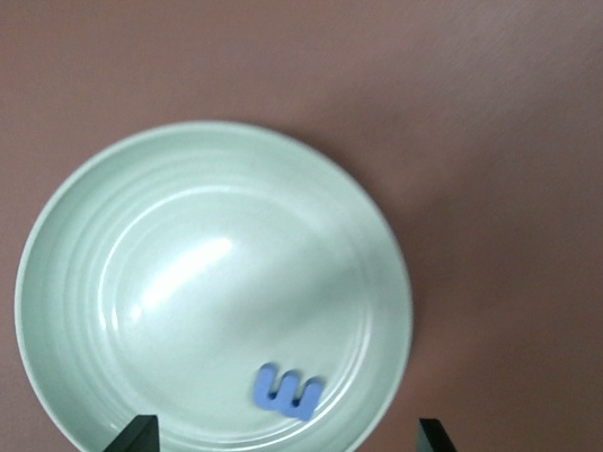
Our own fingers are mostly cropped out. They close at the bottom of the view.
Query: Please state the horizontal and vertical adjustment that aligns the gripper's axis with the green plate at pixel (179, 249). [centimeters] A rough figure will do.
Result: left by 6cm and up by 7cm
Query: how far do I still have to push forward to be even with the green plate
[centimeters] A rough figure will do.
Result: 8cm
